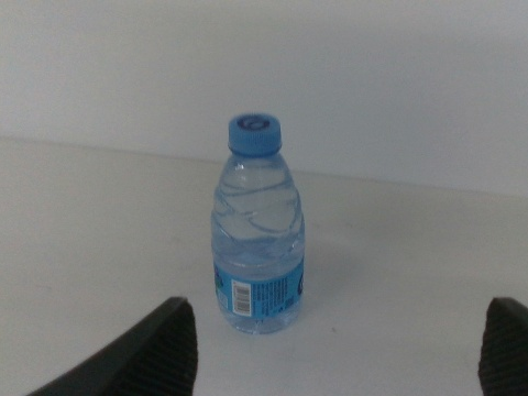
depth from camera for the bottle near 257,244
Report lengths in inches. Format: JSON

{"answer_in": 12.6}

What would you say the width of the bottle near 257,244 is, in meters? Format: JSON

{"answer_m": 0.061}

